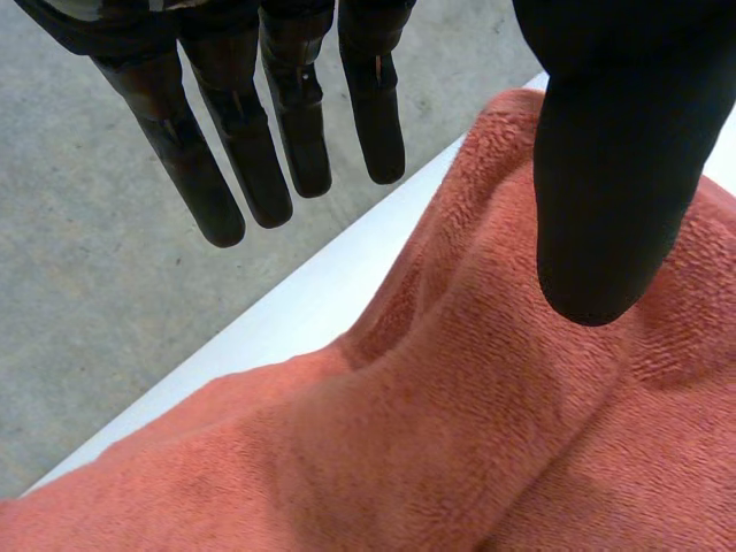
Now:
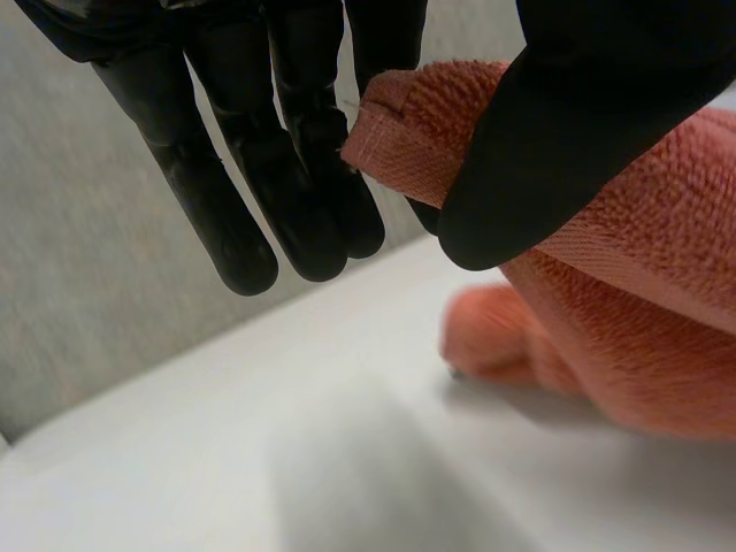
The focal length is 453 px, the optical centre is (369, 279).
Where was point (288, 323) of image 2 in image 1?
[261, 323]
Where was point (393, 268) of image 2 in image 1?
[355, 242]
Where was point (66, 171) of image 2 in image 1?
out of view
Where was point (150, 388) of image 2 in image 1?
[121, 435]
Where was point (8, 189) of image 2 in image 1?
out of view
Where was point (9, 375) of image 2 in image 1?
out of view
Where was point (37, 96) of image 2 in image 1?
out of view
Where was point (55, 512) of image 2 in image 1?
out of view
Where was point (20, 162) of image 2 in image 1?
out of view
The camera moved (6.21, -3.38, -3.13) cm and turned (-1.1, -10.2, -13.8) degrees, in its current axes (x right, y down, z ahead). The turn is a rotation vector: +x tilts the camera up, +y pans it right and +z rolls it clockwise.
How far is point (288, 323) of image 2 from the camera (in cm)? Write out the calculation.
Match in image 1: (261, 323)
Lens distortion: small
Corrected for the turn = (261, 323) rotated by (1.1, 10.2, 13.8) degrees = (337, 296)
Disparity in x = 337 - 288 = 49 px
Pixels from centre = 337 - 369 = -32 px
Depth = (focal length · move right - pixels from centre · move ahead) / disparity = (453 · 6.21 - (-32) · (-3.13)) / 49 = (2813.13 - 100.16) / 49 = 2712.97 / 49 = 55.4 cm
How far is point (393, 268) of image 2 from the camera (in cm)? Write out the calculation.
Match in image 1: (355, 242)
Lens distortion: small
Corrected for the turn = (355, 242) rotated by (1.1, 10.2, 13.8) degrees = (446, 240)
Disparity in x = 446 - 393 = 53 px
Pixels from centre = 446 - 369 = 77 px
Depth = (focal length · move right - pixels from centre · move ahead) / disparity = (453 · 6.21 - 77 · (-3.13)) / 53 = (2813.13 - (-241.01)) / 53 = 3054.14 / 53 = 57.6 cm
